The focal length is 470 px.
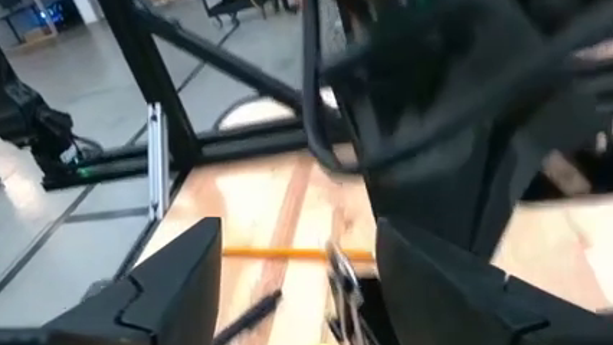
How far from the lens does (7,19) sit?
4.643 meters

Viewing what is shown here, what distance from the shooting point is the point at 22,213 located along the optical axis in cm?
255.5

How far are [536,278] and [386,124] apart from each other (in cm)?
27.3

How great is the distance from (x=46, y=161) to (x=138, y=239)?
27.4 centimetres

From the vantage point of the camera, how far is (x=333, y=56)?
0.146 metres

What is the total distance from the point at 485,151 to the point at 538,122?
0.019 meters

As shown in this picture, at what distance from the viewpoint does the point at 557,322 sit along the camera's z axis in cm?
6.4

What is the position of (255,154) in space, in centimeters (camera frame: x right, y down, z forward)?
(-7.0, -2.4, 62.1)

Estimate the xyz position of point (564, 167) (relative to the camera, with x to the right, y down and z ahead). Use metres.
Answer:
(0.098, -0.002, 0.190)

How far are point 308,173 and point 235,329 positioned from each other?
0.746 feet

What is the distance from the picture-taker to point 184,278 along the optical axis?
0.072 meters

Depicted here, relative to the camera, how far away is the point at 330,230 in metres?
0.461

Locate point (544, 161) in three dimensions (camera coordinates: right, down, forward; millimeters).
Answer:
(70, -3, 146)

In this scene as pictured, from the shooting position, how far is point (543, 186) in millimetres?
206

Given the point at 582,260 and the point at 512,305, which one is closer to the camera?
the point at 512,305

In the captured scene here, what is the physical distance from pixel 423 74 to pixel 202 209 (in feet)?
1.489

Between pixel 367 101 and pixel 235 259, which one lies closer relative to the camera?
pixel 367 101

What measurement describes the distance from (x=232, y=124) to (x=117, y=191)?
19.8 cm

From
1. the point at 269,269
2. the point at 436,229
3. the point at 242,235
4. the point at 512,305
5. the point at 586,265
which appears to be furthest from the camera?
the point at 242,235

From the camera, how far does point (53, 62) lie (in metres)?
4.723

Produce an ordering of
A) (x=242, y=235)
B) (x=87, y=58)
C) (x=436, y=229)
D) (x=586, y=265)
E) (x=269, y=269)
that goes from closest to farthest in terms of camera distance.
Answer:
(x=436, y=229) → (x=586, y=265) → (x=269, y=269) → (x=242, y=235) → (x=87, y=58)

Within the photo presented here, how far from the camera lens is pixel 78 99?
396.9 cm

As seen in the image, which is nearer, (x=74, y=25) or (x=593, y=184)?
(x=593, y=184)
